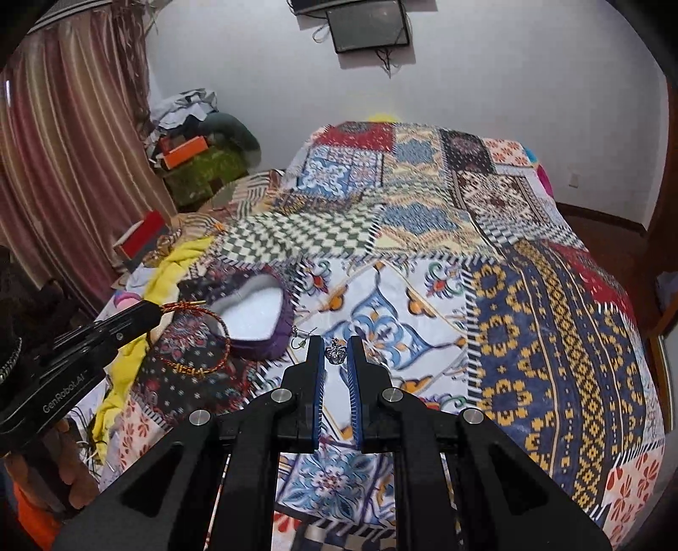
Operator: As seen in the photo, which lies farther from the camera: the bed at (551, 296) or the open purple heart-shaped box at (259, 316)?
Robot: the open purple heart-shaped box
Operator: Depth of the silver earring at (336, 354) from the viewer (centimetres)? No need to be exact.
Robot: 25 centimetres
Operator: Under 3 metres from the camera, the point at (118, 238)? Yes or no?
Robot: yes
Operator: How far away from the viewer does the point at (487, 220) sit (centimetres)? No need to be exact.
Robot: 42 centimetres
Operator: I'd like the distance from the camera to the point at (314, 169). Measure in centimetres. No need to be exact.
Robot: 64 centimetres
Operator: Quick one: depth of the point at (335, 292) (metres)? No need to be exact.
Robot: 0.29 metres
